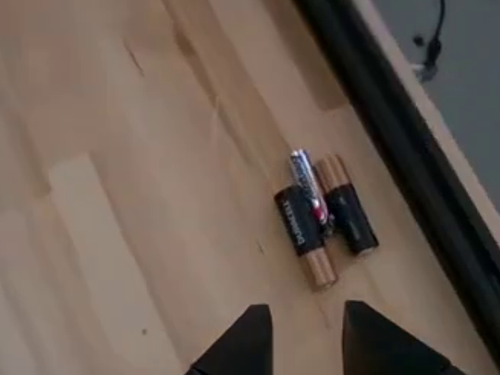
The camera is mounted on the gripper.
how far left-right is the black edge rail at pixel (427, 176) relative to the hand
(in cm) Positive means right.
7.2
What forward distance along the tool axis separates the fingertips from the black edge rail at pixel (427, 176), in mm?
131
